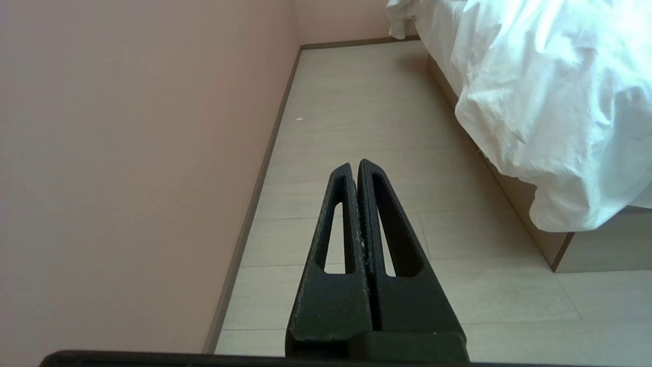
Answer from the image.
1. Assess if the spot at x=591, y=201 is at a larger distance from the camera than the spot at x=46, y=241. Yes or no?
Yes
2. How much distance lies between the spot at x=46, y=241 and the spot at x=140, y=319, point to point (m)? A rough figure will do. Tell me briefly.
0.23 m
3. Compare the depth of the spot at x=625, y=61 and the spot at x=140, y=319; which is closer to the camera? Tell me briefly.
It looks like the spot at x=625, y=61 is nearer.
